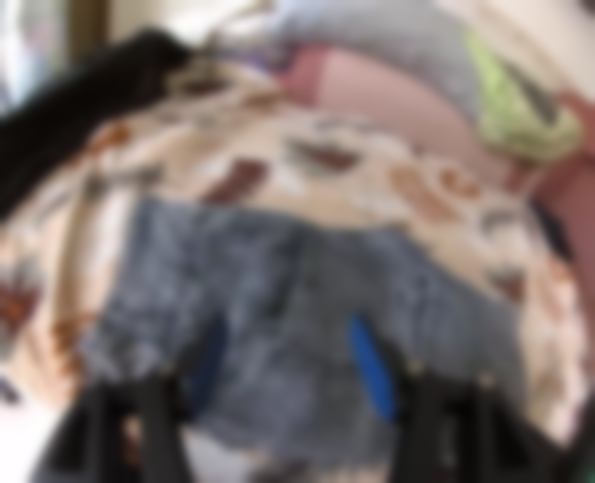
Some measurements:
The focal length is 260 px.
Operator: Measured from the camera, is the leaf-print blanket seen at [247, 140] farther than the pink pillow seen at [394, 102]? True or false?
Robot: False
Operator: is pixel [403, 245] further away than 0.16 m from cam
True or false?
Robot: True
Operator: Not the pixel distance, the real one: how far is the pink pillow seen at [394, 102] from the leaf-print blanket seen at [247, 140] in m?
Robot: A straight line from the pink pillow seen at [394, 102] to the leaf-print blanket seen at [247, 140] would be 0.407 m long.
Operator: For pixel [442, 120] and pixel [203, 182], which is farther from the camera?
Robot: Comparing how far pixel [442, 120] and pixel [203, 182] are from the camera, the farther is pixel [442, 120].
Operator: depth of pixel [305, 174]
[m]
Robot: From the viewpoint of this photo, pixel [305, 174] is 0.350 m away.
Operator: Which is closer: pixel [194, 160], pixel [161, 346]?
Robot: Between pixel [194, 160] and pixel [161, 346], the one that comes first in depth is pixel [161, 346].
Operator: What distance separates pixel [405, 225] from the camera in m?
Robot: Pixel [405, 225] is at a depth of 0.334 m.
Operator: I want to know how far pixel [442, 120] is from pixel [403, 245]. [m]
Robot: From pixel [442, 120] to pixel [403, 245] it is 0.488 m.
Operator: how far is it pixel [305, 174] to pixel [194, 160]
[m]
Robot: As the crow flies, pixel [305, 174] to pixel [194, 160] is 0.152 m.
